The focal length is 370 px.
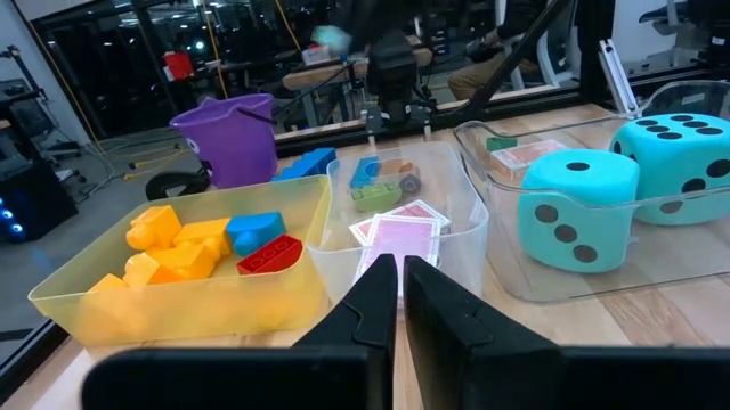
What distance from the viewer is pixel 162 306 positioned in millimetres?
310

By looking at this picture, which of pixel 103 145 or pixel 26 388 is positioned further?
pixel 103 145

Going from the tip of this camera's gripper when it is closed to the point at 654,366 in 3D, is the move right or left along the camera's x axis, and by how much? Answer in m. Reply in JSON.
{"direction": "right", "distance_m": 0.017}

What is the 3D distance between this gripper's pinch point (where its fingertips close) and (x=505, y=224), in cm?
18.8

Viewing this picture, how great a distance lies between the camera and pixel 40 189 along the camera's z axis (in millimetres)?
3007

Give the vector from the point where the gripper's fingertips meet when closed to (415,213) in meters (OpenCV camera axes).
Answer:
(0.042, -0.014, 0.291)

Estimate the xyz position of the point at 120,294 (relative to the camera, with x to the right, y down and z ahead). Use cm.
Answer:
(-20.7, 7.2, 30.6)

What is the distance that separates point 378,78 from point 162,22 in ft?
14.920

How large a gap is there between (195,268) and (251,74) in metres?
4.387

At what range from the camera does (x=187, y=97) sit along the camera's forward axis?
14.225ft

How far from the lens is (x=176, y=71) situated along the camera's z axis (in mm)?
3992

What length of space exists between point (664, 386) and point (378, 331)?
3.8 cm

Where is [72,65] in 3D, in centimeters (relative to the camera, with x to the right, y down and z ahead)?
(-342.0, -166.3, 423.5)

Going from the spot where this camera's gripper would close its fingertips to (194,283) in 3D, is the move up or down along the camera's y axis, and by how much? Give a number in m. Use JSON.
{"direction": "down", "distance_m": 0.041}

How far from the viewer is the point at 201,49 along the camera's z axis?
165.82 inches

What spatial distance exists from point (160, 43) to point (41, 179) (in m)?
2.013

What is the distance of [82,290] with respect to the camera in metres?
0.359

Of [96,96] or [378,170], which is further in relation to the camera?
[96,96]

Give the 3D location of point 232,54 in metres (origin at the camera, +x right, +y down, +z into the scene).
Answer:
(-1.556, -1.782, 4.227)

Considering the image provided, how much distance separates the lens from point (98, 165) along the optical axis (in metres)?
4.087

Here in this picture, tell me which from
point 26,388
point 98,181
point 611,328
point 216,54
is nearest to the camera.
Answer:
point 611,328

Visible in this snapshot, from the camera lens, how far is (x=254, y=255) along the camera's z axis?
0.388 meters

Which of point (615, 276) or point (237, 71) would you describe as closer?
point (615, 276)

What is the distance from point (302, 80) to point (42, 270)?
2.186 metres

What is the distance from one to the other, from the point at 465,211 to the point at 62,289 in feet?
1.302

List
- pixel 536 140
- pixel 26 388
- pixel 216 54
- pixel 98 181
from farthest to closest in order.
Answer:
pixel 216 54
pixel 98 181
pixel 536 140
pixel 26 388

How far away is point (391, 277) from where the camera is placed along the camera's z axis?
0.089 meters
